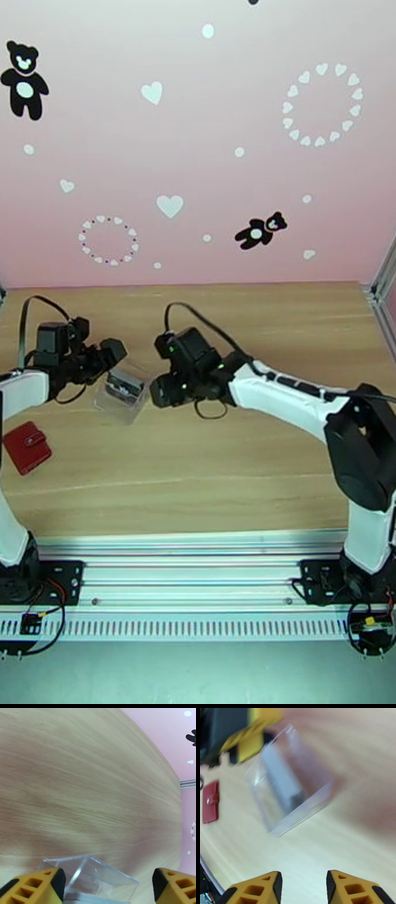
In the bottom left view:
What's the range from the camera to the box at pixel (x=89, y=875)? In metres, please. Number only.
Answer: 0.175
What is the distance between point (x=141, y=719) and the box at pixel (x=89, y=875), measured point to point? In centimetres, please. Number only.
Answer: 39.9
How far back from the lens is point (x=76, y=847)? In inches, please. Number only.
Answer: 6.5
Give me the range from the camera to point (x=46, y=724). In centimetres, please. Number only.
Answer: 14.3
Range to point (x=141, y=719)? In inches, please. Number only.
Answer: 12.3
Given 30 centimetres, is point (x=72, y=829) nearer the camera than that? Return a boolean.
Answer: True
